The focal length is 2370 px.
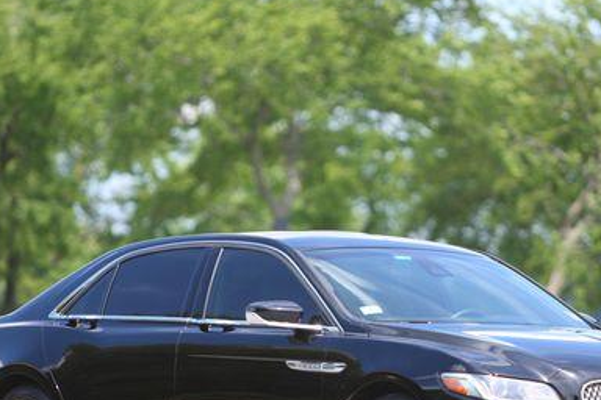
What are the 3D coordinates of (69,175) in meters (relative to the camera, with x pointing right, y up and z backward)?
(-6.40, 0.67, -66.01)

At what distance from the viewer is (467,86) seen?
200 feet

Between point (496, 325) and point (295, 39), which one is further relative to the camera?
point (295, 39)

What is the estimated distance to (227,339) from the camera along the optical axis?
43.4 feet

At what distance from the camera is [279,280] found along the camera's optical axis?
43.7 ft

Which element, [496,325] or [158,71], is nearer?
[496,325]

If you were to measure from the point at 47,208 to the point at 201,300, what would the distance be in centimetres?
4950

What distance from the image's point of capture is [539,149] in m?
66.1

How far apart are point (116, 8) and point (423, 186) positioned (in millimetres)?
15054

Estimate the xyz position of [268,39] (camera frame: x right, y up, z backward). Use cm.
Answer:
(-78, 391, -5800)

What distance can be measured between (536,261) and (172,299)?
178ft

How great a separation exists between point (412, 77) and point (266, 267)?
4844 centimetres

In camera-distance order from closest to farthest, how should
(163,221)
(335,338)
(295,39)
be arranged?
(335,338) < (295,39) < (163,221)

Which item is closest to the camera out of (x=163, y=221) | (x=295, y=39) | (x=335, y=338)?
(x=335, y=338)

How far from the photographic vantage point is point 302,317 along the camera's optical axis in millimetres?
12939

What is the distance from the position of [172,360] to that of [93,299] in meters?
1.06

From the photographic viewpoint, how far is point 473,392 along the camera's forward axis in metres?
11.8

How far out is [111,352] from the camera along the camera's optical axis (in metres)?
13.9

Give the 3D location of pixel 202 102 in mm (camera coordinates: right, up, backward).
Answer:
(-2520, 2520, -61324)

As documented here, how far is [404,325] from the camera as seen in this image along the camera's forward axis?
12465mm

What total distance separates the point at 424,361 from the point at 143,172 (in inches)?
2179

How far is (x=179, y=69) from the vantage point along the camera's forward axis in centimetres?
5803

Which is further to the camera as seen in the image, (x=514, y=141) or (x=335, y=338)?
(x=514, y=141)
